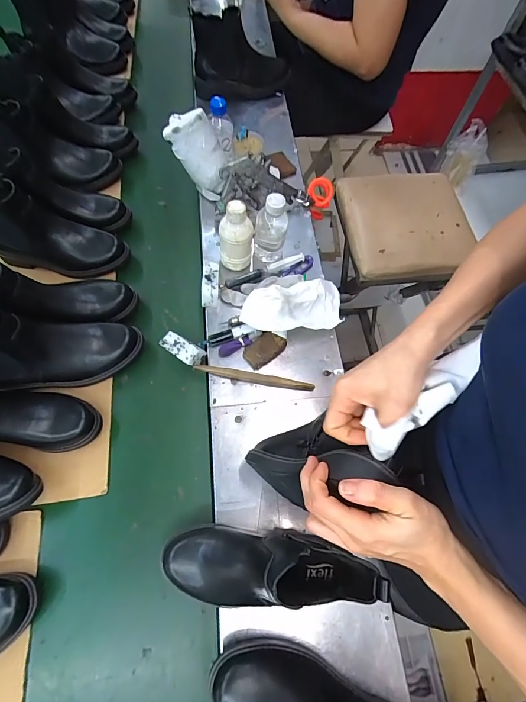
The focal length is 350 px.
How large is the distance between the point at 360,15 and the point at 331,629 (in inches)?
45.27

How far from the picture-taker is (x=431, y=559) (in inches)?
11.42

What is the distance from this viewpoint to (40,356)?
0.544 meters

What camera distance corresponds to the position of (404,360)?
30.4cm

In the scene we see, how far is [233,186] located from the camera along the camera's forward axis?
676 millimetres

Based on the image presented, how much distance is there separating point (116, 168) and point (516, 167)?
1.608 metres

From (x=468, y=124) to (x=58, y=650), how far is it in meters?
1.755

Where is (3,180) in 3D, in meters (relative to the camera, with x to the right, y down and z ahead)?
(-0.428, -0.281, 0.577)

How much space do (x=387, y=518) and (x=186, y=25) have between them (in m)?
1.635

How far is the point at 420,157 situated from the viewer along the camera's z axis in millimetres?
2147

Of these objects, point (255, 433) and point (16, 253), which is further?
point (16, 253)

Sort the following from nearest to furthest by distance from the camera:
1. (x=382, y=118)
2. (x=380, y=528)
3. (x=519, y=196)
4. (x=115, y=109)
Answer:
(x=380, y=528) → (x=115, y=109) → (x=382, y=118) → (x=519, y=196)

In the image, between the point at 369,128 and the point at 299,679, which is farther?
the point at 369,128

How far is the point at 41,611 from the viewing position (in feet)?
1.560

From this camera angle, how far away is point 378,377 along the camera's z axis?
1.015 feet

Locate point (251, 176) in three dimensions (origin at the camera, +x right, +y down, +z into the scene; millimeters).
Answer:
(-22, -339, 679)

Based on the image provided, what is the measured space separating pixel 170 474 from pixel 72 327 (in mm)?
284

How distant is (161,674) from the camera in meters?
0.452

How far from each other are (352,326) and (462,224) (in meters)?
0.732

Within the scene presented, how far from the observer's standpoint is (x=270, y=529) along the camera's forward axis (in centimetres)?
50.0

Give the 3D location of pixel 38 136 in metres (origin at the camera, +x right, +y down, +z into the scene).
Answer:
(-0.442, -0.421, 0.687)

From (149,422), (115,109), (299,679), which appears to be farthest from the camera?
(115,109)

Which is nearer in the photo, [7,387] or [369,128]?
[7,387]
